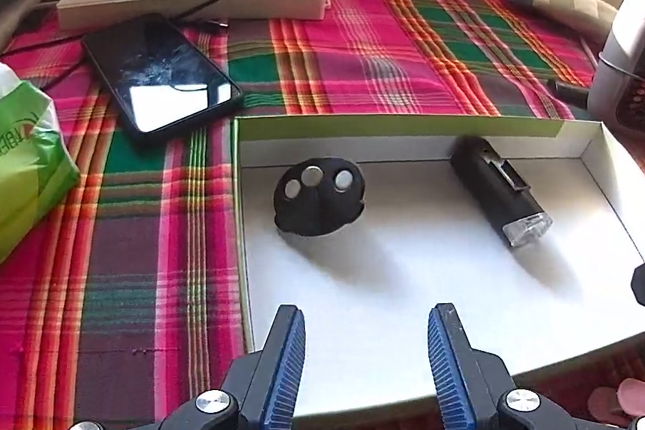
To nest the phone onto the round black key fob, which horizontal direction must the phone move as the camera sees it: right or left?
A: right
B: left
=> A
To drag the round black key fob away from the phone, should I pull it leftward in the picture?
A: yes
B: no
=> B
